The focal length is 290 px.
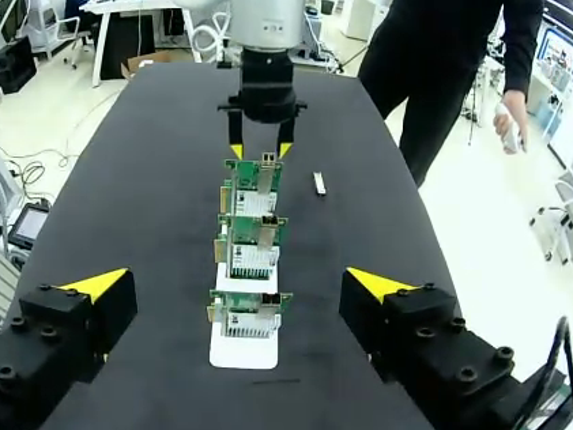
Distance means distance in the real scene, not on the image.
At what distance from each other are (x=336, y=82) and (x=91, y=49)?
3222mm

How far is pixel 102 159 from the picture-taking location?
0.461m

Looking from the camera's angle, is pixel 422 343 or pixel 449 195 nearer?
pixel 422 343

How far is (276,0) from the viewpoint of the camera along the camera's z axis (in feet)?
0.839

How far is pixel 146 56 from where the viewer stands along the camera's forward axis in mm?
1880

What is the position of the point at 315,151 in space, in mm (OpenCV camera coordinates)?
(57, -123, 557)

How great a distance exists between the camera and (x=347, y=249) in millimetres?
429

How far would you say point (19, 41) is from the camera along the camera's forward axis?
1.563m

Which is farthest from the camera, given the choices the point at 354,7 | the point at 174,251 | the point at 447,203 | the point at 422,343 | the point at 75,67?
the point at 354,7

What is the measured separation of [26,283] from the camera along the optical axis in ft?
0.947

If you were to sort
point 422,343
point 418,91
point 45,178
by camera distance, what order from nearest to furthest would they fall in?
point 422,343
point 418,91
point 45,178

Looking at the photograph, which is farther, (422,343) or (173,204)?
(173,204)

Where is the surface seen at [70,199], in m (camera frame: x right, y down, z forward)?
(-0.368, -0.014, 0.394)

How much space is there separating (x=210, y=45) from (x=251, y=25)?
2.394 m

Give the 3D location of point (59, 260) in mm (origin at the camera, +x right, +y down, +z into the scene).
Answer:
(-330, 83, 327)

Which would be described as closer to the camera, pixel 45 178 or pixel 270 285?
pixel 270 285

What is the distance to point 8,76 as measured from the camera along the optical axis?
161.3 centimetres

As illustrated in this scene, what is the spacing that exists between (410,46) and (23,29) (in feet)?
12.779

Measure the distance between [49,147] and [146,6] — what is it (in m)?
1.221

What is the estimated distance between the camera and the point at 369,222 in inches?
18.34

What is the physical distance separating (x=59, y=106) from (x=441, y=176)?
3016 mm

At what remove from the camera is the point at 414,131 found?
3.177 ft

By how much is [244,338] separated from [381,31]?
1008 mm
